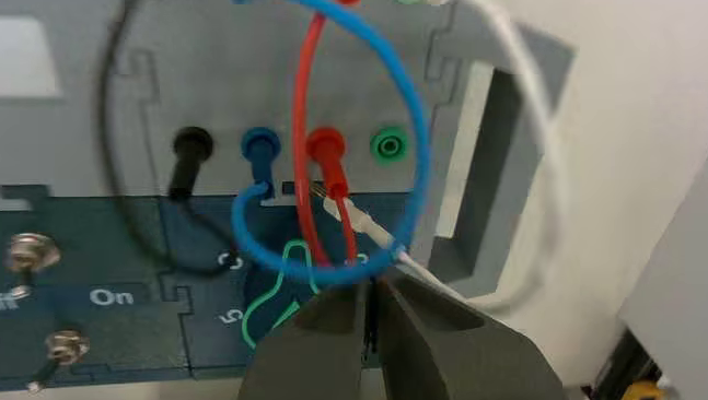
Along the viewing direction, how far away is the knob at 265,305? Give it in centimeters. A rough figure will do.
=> about 20 cm
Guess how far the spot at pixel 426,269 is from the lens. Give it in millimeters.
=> about 205 mm
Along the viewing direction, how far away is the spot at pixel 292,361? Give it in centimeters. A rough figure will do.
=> about 8 cm
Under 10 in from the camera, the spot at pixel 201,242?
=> yes
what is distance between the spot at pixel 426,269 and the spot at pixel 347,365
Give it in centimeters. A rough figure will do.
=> about 13 cm
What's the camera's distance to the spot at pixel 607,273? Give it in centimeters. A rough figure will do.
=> about 36 cm
